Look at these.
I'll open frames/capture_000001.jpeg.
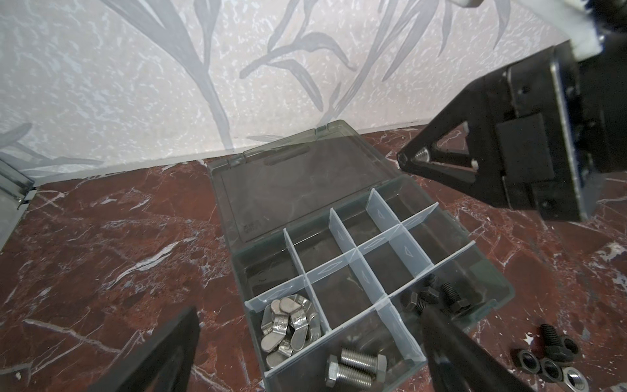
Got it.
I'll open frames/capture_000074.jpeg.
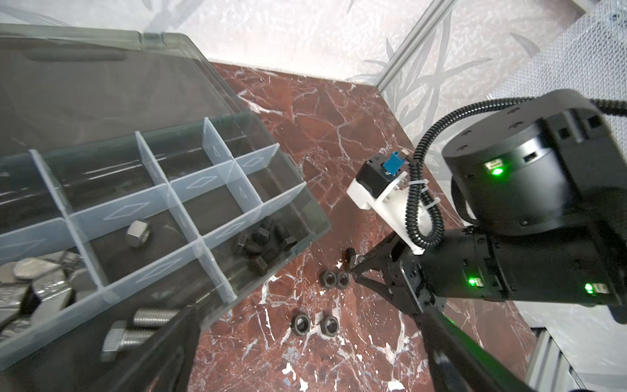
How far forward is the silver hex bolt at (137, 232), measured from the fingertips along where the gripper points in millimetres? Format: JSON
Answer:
{"estimate_mm": 116}
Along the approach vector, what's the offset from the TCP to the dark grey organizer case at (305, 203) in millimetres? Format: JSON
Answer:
{"estimate_mm": 217}
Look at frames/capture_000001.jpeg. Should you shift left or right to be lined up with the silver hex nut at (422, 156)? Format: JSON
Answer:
{"estimate": "right"}
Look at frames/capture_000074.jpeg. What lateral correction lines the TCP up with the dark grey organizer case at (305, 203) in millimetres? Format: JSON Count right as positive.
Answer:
{"right_mm": -6}
